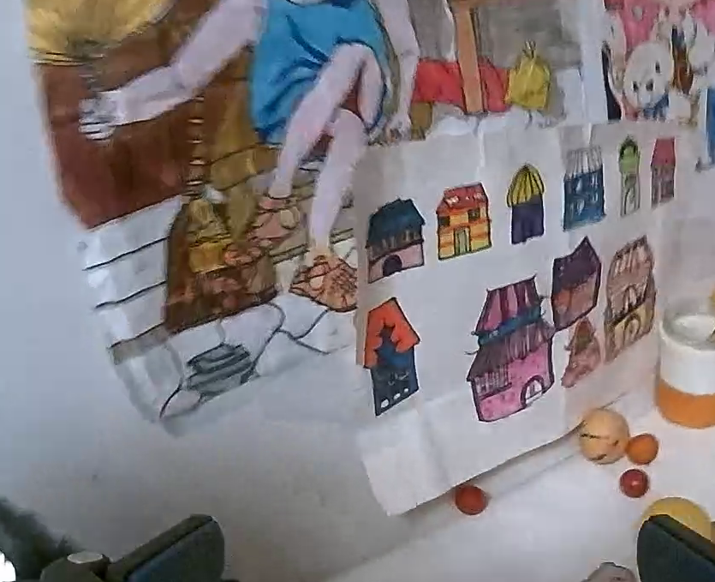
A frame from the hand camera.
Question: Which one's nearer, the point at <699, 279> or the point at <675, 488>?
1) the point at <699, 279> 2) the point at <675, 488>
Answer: 2

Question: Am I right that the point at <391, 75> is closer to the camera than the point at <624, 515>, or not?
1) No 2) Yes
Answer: 2

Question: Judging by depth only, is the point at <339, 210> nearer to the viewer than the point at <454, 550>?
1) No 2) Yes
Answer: 2

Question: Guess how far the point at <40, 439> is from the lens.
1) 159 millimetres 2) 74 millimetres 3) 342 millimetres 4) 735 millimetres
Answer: 3

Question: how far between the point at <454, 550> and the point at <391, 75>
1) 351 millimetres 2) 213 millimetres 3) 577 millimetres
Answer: 1

